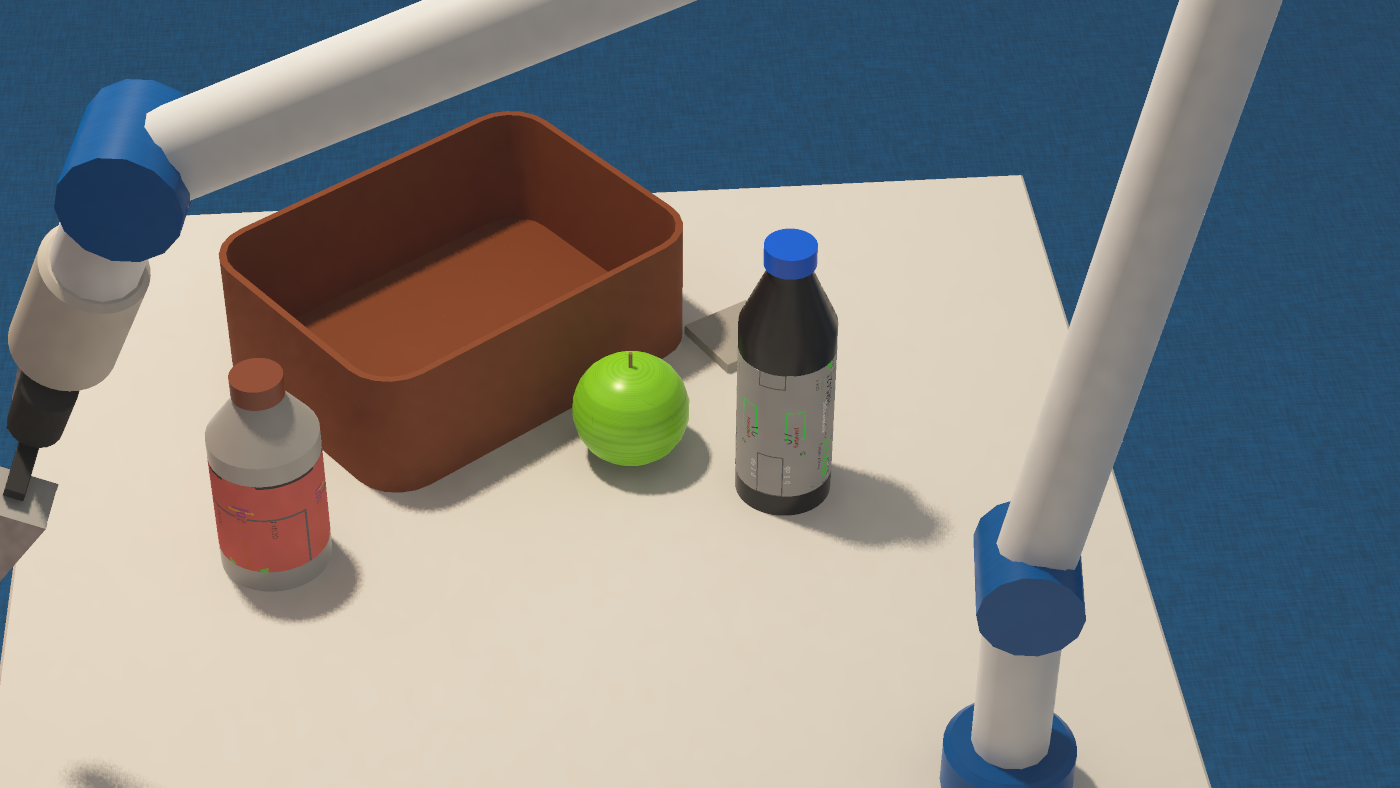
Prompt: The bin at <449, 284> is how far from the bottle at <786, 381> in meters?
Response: 0.32

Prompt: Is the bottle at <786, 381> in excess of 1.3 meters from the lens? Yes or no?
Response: Yes.

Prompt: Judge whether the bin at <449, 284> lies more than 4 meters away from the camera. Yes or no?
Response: No.

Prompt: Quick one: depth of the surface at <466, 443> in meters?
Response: 1.69

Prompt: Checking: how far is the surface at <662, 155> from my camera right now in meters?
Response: 3.30

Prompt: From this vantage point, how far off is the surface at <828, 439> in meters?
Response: 1.65

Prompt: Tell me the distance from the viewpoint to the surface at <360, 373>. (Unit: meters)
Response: 1.63

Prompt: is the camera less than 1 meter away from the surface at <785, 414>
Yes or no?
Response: No.

